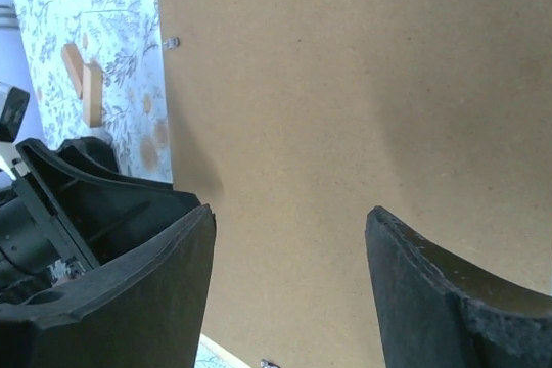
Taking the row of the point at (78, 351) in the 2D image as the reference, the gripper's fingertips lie above it.
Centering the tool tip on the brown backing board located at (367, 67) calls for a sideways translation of 1.6 inches right.
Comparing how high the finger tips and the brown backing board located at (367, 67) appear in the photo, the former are lower.
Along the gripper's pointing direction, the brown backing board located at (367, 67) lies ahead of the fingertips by 4.2 inches.
